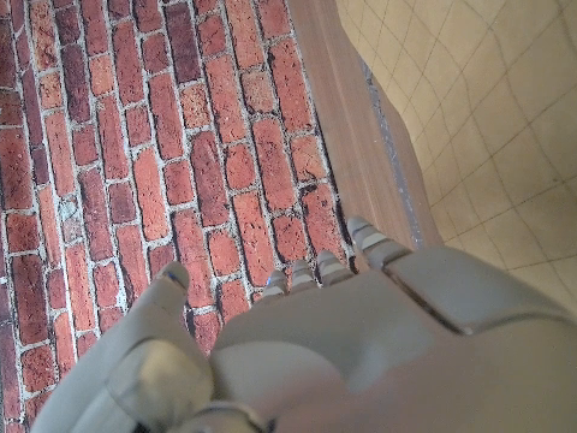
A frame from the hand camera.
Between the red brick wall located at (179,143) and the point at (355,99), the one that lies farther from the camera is the red brick wall located at (179,143).
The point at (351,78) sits 32.7 centimetres from the camera.
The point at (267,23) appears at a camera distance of 58.4 centimetres.
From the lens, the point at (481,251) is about 17.8 centimetres away.
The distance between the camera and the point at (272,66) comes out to 57.2 centimetres.
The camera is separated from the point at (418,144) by 21.2 centimetres.
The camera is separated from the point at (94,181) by 55.9 centimetres.
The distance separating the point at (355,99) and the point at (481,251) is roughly 21.3 centimetres.
